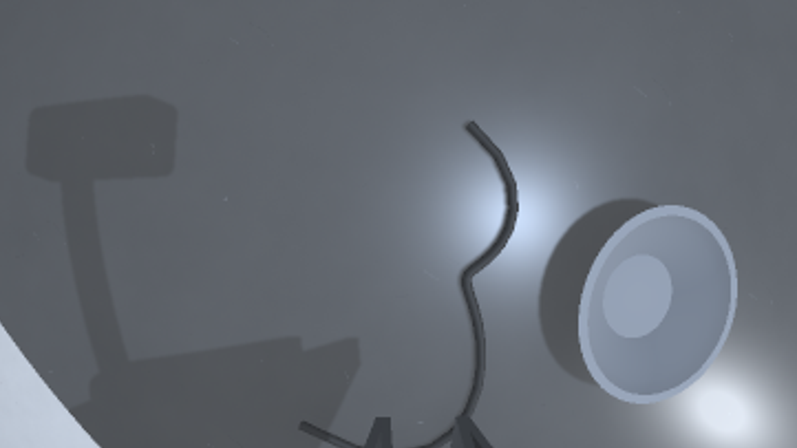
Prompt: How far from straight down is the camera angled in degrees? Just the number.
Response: 6

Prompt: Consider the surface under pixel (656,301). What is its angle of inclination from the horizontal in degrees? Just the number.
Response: 1

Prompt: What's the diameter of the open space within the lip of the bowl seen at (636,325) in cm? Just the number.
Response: 9

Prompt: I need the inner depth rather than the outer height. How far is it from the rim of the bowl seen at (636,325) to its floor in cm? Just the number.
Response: 3

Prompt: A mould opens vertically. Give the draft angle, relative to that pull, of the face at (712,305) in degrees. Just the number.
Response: 38

